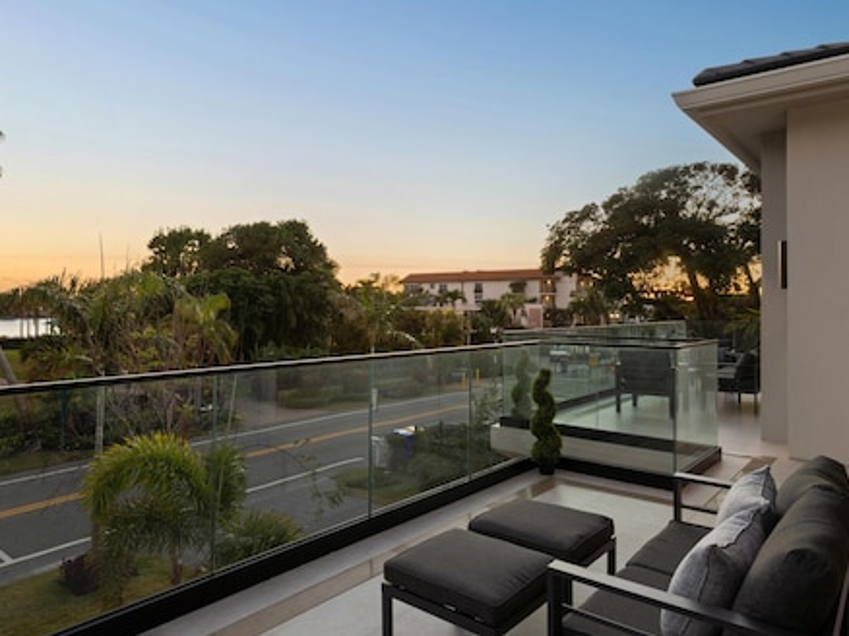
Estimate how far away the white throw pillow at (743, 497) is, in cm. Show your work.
Edges: (718, 507), (776, 491)
Physical size ≈ 21.0 cm
Size in the image = √((776 - 718)² + (507 - 491)²) = 60 px
Focal length ≈ 600 px
Distance from the camera = focal length × physical size / size in the image = 600 × 21.0 / 60 = 210.0 cm
